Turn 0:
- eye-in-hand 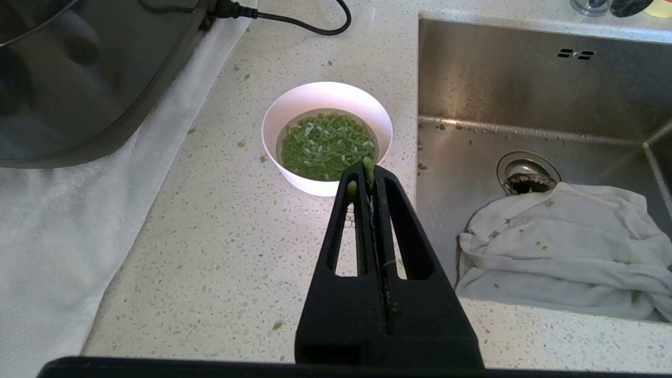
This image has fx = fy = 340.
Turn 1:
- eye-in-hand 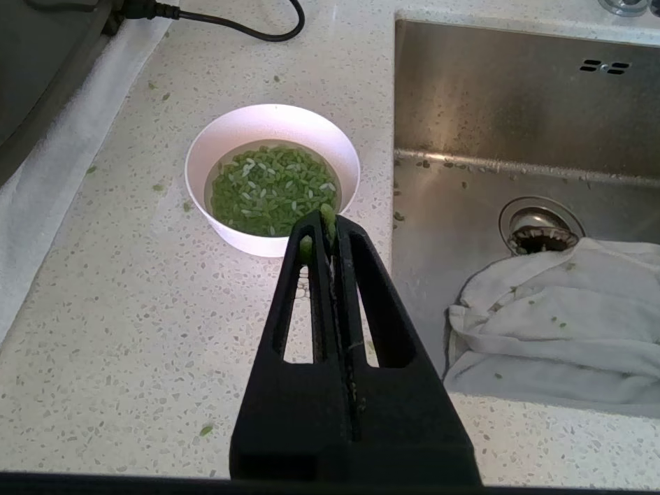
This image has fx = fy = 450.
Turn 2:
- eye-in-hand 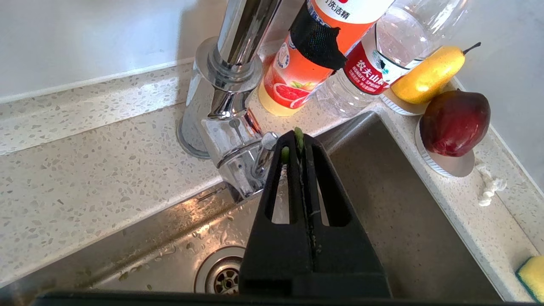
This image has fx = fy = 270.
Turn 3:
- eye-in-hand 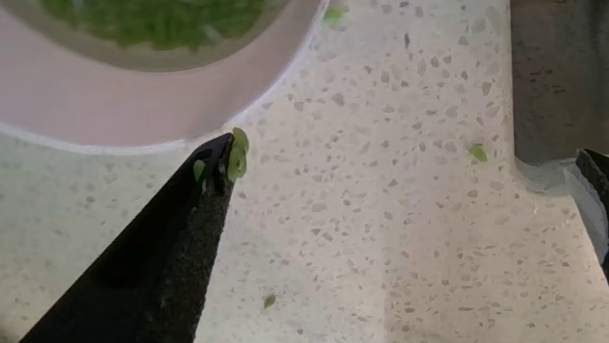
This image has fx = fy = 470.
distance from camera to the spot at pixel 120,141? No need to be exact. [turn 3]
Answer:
about 146 millimetres
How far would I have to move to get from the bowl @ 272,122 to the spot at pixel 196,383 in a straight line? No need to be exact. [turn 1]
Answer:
about 188 millimetres
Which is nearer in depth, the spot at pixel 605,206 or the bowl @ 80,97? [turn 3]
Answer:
the spot at pixel 605,206
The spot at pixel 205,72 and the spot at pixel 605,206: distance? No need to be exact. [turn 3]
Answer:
about 124 millimetres
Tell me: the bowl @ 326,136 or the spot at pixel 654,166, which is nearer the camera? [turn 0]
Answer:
the bowl @ 326,136
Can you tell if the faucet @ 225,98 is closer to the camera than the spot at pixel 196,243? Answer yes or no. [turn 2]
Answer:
yes
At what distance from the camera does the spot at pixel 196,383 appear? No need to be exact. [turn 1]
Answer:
about 290 millimetres
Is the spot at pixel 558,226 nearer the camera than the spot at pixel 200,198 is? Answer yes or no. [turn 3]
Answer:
no
